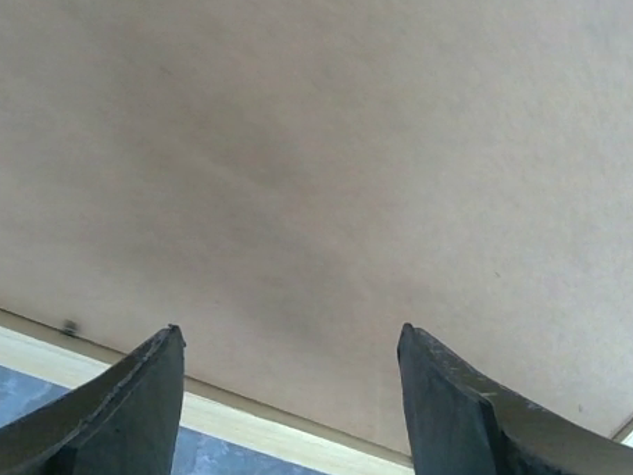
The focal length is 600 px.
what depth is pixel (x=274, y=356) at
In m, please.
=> 0.198
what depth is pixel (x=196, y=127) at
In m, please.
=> 0.166
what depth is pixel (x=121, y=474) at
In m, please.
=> 0.092
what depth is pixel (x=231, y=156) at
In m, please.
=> 0.169
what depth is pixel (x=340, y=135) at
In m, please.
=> 0.168
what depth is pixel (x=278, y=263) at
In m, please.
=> 0.184
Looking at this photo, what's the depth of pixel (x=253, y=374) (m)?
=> 0.201
